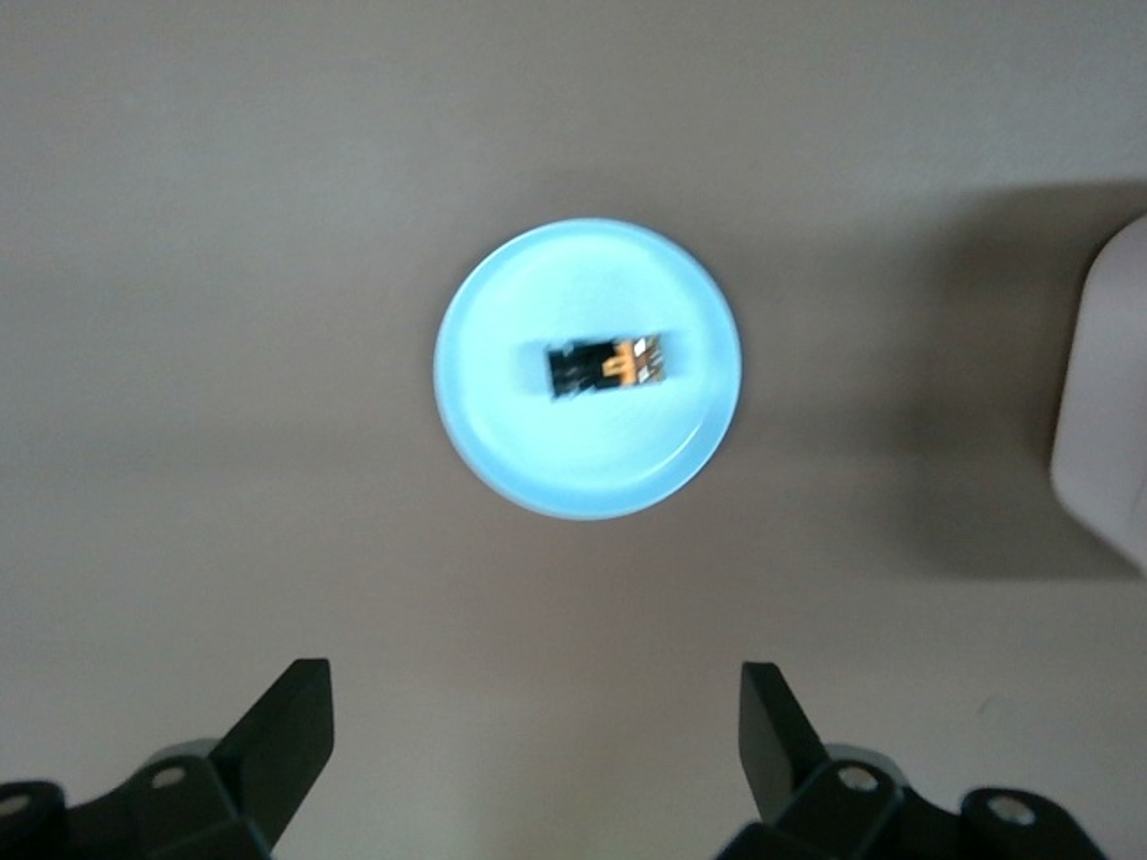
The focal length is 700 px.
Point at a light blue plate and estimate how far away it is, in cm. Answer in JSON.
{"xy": [595, 455], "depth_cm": 45.9}
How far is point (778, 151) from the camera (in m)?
0.40
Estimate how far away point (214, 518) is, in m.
0.49
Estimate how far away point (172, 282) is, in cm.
43.7
